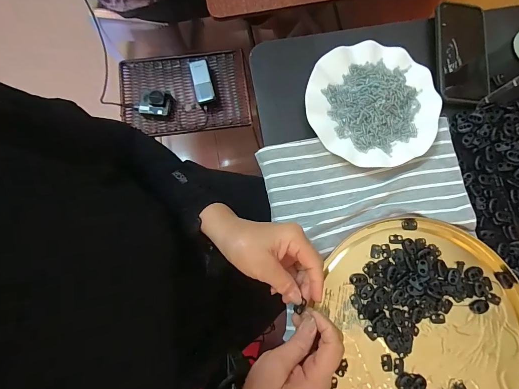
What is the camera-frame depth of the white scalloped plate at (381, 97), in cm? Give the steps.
Edges: (304, 104), (441, 104)
Actual size across the line of sight: about 19.2 cm
Apparent size = 441 - 304 = 137 px
Focal length: about 300 px
Depth = focal length * actual size / apparent size = 300 * 19.2 / 137 = 42.0 cm
